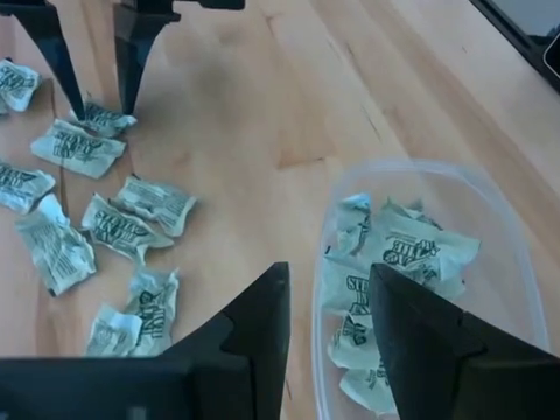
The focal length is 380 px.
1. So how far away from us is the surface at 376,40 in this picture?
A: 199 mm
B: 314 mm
B
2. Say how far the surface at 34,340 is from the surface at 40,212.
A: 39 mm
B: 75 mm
B
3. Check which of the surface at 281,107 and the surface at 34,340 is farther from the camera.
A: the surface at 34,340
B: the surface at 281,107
B
